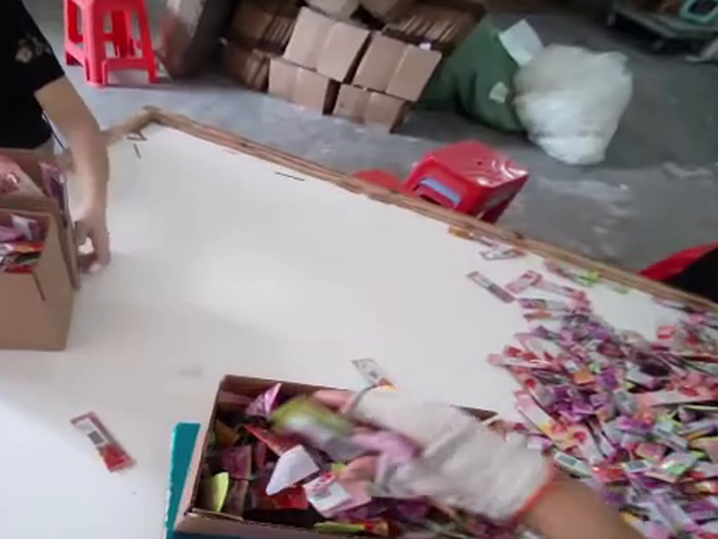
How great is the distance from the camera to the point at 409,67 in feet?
8.48

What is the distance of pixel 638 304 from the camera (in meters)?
1.26

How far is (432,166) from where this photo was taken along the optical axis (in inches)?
73.85

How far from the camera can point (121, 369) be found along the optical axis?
704 millimetres

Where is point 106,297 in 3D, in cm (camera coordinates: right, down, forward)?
(-41.9, 5.6, 80.3)

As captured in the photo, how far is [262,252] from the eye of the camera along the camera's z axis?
105.6 cm

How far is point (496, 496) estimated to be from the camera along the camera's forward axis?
283 millimetres

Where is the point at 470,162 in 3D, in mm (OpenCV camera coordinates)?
(334, -432, 1877)

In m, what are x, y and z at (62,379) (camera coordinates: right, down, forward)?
(-0.429, 0.204, 0.657)

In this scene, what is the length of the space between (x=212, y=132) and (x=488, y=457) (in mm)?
1228

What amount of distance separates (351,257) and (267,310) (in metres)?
0.27

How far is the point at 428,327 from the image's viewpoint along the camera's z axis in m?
1.01

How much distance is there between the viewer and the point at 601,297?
1230 mm

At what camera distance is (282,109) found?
2.70 m

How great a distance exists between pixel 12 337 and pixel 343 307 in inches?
22.77
